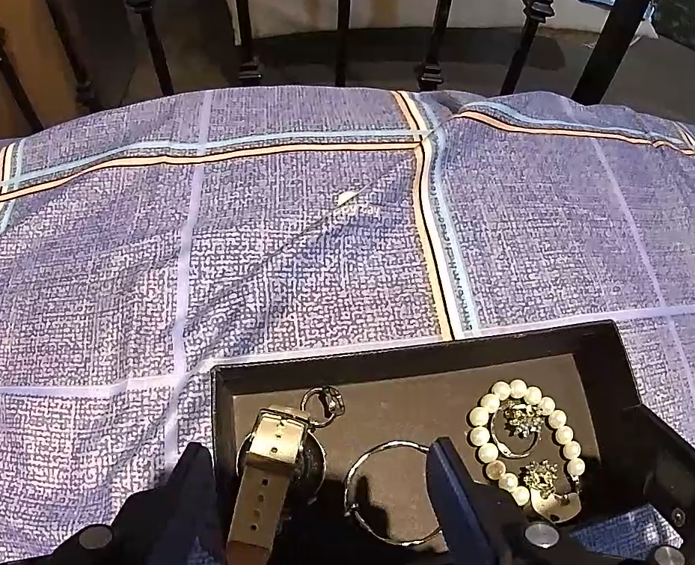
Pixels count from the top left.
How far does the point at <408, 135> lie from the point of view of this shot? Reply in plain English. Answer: About 0.312 m.
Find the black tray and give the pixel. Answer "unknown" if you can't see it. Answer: <607, 349>
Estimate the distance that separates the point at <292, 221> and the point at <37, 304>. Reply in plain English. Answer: I get 0.162 m.
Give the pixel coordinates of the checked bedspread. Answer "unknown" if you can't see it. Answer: <173, 274>
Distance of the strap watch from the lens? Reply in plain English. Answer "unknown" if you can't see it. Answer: Close to 0.146 m.
